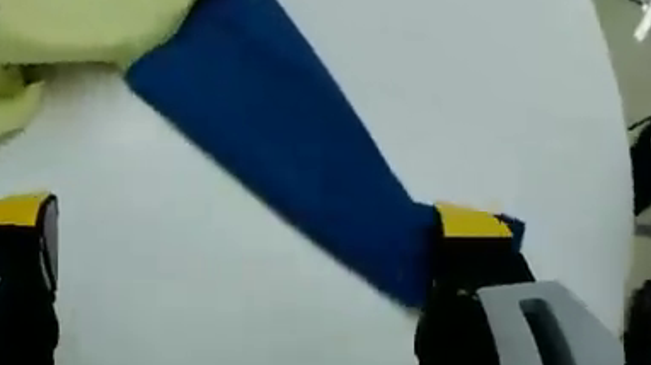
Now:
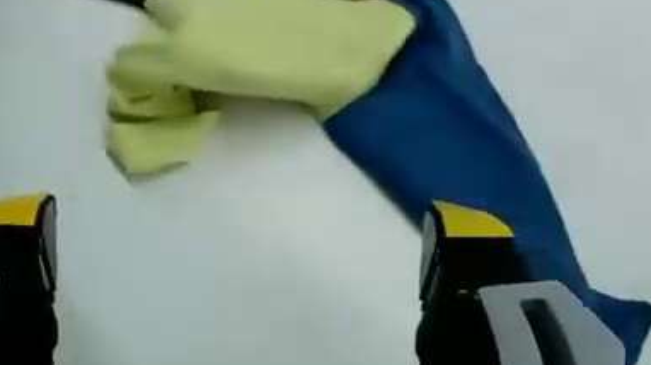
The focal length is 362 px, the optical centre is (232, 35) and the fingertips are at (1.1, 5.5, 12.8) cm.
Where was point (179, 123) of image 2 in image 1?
[14, 96]
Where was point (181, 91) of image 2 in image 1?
[11, 69]
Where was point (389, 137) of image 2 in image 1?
[183, 79]
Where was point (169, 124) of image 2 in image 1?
[6, 99]
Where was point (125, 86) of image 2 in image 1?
out of view
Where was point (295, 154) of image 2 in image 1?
[104, 106]
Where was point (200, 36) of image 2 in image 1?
[11, 22]
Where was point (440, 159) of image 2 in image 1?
[232, 92]
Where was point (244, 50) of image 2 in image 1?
[52, 26]
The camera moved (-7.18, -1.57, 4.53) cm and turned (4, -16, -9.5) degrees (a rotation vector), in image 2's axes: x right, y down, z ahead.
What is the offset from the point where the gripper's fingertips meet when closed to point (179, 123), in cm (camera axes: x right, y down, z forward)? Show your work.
Same point in image 1: (14, 96)
Lens distortion: too large to triangulate
Depth by eye ≈ 24.2 cm
Right of the camera = (x − centre x) × depth / focal length = (179 − 232) × 24.2 / 362 = -3.5 cm
Down from the camera = (y − centre y) × depth / focal length = (123 − 35) × 24.2 / 362 = 5.9 cm
From the fingertips = (right, down, depth) − fingertips = (-3.5, 5.9, 24.2) − (1.1, 5.5, 12.8) = (-4.6, 0.4, 11.4) cm
Is that point where the fingertips would close? no
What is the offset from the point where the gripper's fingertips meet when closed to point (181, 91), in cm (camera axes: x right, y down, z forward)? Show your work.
Same point in image 1: (11, 69)
Lens distortion: too large to triangulate
Depth by eye ≈ 24.4 cm
Right of the camera = (x − centre x) × depth / focal length = (181 − 232) × 24.4 / 362 = -3.4 cm
Down from the camera = (y − centre y) × depth / focal length = (91 − 35) × 24.4 / 362 = 3.8 cm
From the fingertips = (right, down, depth) − fingertips = (-3.4, 3.8, 24.4) − (1.1, 5.5, 12.8) = (-4.5, -1.7, 11.6) cm
Is that point where the fingertips would close? no
